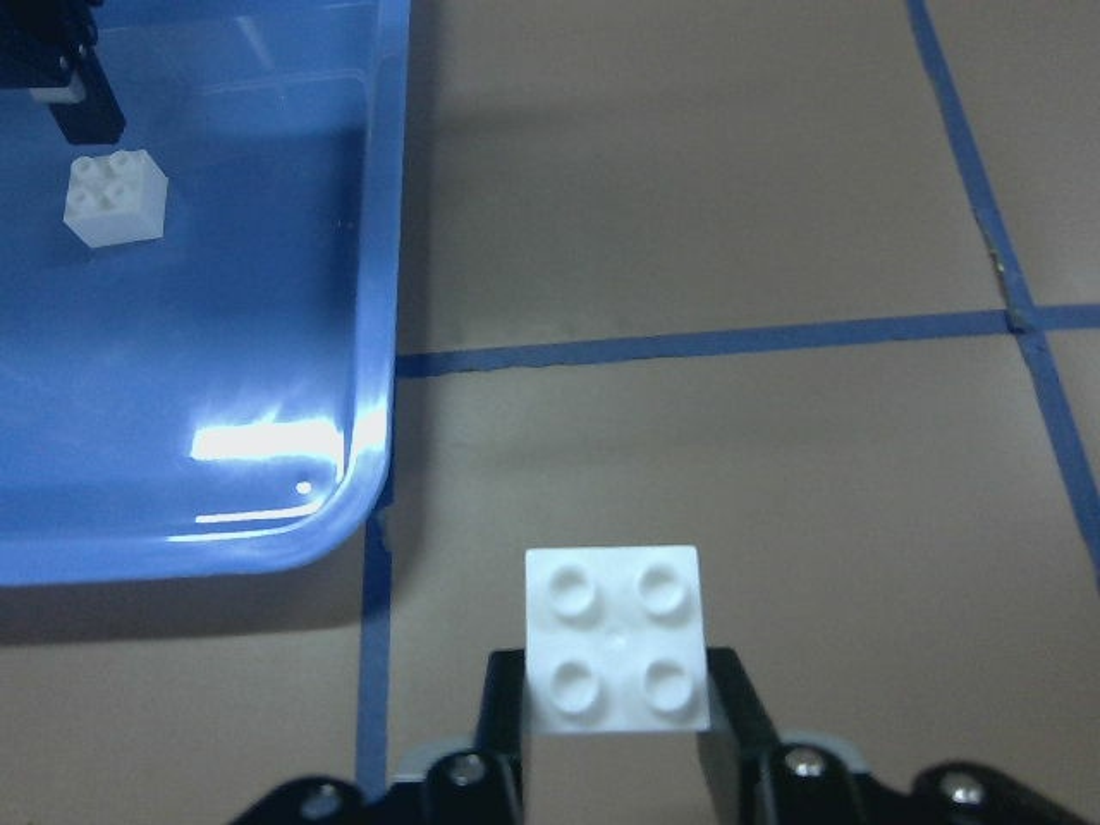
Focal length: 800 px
### Exceeds 0.6 in in width: the block near x=616, y=648?
yes

### If I'm looking through this camera, how far away is the block near x=616, y=648 in inches?
~5.6 in

